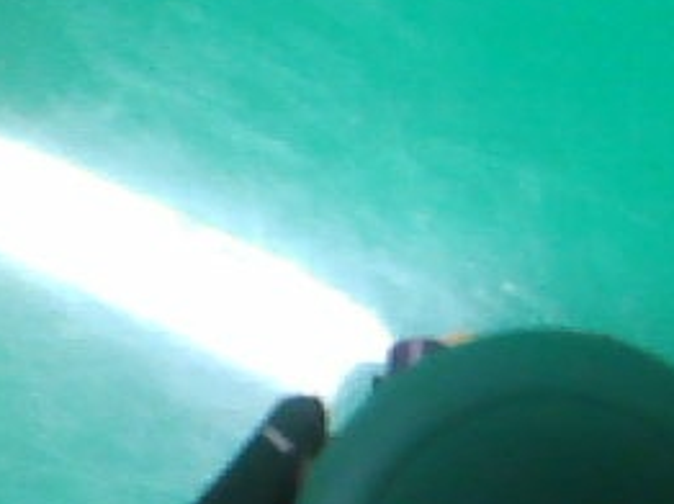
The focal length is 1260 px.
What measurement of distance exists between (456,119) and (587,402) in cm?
8.6

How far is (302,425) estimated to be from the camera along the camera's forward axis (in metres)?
0.109

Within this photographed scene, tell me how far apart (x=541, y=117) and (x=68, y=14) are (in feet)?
0.223

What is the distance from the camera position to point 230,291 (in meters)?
0.175

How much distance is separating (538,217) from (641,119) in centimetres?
2.0

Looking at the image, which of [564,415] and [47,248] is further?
[47,248]

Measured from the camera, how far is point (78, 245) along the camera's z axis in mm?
178

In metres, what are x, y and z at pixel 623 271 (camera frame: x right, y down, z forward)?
(0.039, 0.003, 0.170)

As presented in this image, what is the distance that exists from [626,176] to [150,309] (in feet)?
0.219

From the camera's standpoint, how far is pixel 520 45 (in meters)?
0.176

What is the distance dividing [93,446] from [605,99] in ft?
0.270

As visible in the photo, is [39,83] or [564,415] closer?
[564,415]

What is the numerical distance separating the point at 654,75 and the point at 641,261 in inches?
1.04

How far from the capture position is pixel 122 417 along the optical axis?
0.572ft

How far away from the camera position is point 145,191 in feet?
0.585

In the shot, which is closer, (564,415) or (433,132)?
(564,415)

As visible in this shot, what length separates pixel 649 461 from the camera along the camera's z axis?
0.092 m

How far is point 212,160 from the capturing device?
0.584 ft

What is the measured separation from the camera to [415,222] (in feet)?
0.571

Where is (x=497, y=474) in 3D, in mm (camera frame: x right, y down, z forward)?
(12, 16, 93)

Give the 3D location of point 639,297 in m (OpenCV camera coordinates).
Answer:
(0.041, 0.006, 0.169)
